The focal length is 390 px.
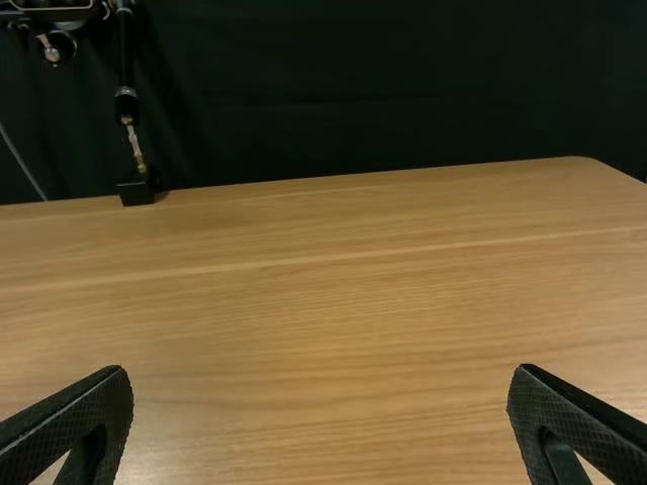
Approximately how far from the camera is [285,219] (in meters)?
0.504

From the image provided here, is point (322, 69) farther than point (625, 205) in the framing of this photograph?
Yes

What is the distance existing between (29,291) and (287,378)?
305 millimetres

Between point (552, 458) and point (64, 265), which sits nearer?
point (552, 458)

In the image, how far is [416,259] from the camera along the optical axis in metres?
0.409

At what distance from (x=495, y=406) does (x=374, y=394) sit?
7.9 cm

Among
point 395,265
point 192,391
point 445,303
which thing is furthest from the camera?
point 395,265

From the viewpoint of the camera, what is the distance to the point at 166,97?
66.2cm

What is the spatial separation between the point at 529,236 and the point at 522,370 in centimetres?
39.2

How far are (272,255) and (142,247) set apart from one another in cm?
16.4

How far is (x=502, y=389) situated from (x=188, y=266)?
12.59 inches

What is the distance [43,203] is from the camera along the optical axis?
606 mm

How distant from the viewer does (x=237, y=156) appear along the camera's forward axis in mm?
714

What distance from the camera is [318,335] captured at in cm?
32.4

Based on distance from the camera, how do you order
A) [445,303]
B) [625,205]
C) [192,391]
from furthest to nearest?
[625,205] > [445,303] > [192,391]

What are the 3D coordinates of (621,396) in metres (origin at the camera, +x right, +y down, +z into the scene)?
(0.201, 0.101, 0.256)

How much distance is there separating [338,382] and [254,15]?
0.567m

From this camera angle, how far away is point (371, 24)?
0.609 meters

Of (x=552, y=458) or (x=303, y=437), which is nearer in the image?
(x=552, y=458)

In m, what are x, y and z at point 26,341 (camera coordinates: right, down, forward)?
(-0.255, 0.085, 0.341)

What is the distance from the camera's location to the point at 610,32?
2.028 ft

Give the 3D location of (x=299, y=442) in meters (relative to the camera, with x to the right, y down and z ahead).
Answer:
(-0.011, 0.124, 0.244)

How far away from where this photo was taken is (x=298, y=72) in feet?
2.113
